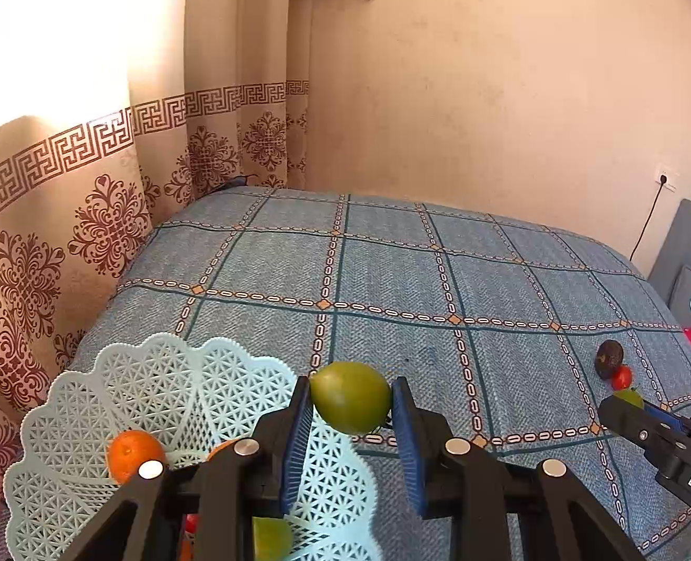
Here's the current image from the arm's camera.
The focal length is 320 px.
### Which of the two, the spot at pixel (270, 478) or the spot at pixel (115, 279), is further from the camera?
It's the spot at pixel (115, 279).

### Less than 200cm from the camera: is that where the spot at pixel (456, 101) is? Yes or no?
Yes.

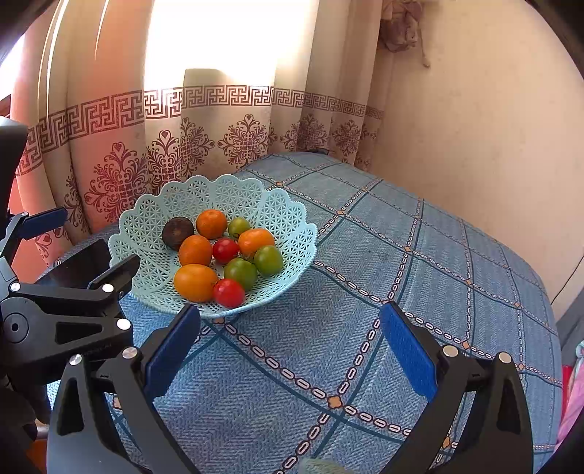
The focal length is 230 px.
### Which of the two, the spot at pixel (460, 155) or the spot at pixel (452, 276), is further from the camera?
It's the spot at pixel (460, 155).

### Less than 30cm from the camera: is that where the spot at pixel (344, 408) is? Yes or no?
Yes.

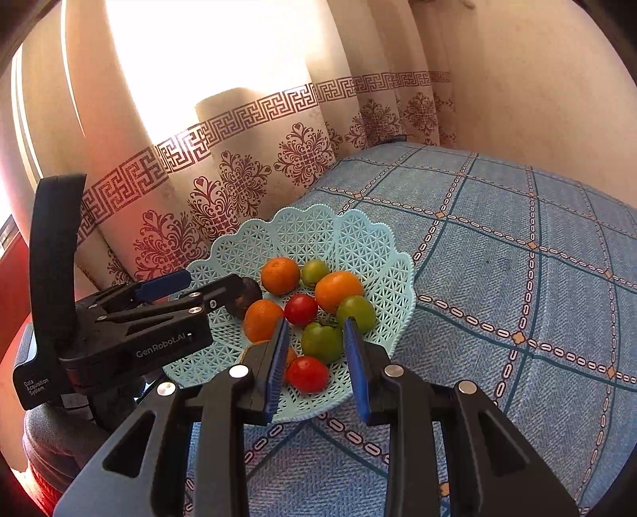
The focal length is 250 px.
### Which of the two, the spot at pixel (373, 99) or the spot at pixel (446, 245), is further from the camera?
It's the spot at pixel (373, 99).

### Less than 10cm from the camera: is that where the spot at pixel (403, 243) is? Yes or no?
No.

